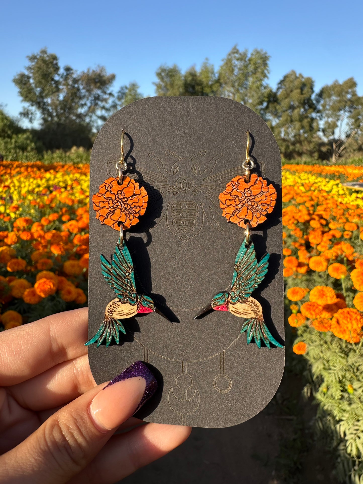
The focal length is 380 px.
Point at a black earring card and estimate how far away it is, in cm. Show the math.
Position in the image: (190, 259)
Opposite edges: (177, 99), (202, 426)
Apparent size = sqrt((202 - 177)**2 + (426 - 99)**2) = 328 px
Real size ~ 11.1 cm
Depth = focal length * real size / apparent size = 380 * 11.1 / 328 = 12.9 cm
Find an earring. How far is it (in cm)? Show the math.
Position in the image: (120, 268)
Opposite edges: (118, 342), (122, 131)
Apparent size = sqrt((122 - 118)**2 + (342 - 131)**2) = 211 px
Real size ~ 7.0 cm
Depth = focal length * real size / apparent size = 380 * 7.0 / 211 = 12.6 cm
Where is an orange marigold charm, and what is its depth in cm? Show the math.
Position in the image: (247, 200)
Opposite edges: (221, 208), (276, 192)
Apparent size = sqrt((276 - 221)**2 + (208 - 192)**2) = 57 px
Real size ~ 1.9 cm
Depth = focal length * real size / apparent size = 380 * 1.9 / 57 = 12.7 cm
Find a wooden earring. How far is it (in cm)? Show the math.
Position in the image: (248, 270)
Opposite edges: (248, 131), (248, 343)
Apparent size = 343 - 131 = 212 px
Real size ~ 6.9 cm
Depth = focal length * real size / apparent size = 380 * 6.9 / 212 = 12.4 cm
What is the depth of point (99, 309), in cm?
12.8
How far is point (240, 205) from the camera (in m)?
0.123
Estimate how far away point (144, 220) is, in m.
0.129
